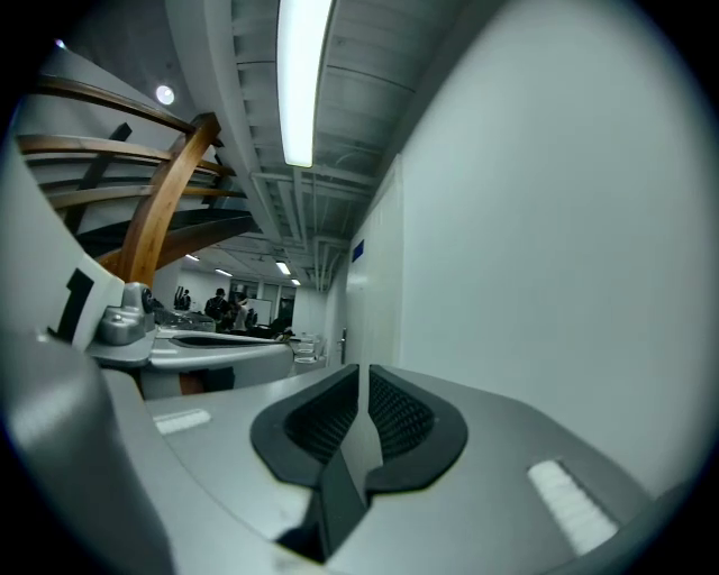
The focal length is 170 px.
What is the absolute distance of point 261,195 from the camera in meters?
1.39

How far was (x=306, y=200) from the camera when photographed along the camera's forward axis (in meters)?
1.70

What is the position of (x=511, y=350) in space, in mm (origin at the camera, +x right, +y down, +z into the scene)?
(240, 109, 217)

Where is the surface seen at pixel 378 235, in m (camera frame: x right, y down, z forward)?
(0.069, -0.278, 0.925)

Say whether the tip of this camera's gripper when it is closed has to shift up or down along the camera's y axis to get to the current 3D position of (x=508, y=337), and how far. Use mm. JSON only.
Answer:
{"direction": "down", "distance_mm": 35}

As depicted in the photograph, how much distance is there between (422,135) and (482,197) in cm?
49.7

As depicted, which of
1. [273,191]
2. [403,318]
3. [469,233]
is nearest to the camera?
[469,233]

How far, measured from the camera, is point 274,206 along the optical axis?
6.154 ft

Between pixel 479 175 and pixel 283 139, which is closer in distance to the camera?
pixel 479 175

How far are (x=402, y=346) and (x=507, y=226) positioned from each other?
0.45 m

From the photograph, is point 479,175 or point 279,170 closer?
point 479,175

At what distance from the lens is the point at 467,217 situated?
343mm

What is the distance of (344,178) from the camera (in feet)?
3.67

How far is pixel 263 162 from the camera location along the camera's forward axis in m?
1.19

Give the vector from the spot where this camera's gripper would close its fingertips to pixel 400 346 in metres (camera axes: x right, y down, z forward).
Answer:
(0.127, 0.160, 0.452)

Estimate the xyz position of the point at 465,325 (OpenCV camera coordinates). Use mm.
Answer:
(211, 85, 323)

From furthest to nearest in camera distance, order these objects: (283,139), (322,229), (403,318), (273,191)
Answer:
(322,229) > (273,191) > (283,139) > (403,318)

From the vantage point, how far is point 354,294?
124.2cm

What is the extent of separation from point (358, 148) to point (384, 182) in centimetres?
46.5

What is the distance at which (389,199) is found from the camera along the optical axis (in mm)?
821

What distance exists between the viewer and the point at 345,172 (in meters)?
1.08

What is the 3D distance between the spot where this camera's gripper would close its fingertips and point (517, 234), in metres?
0.33

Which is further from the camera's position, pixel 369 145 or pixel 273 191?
pixel 273 191

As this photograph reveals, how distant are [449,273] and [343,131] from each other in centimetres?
123.4

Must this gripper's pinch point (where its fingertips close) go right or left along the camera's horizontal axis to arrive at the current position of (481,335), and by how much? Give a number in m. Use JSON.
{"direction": "right", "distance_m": 0.228}

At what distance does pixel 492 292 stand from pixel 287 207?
181.2cm

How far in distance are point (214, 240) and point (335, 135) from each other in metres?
1.26
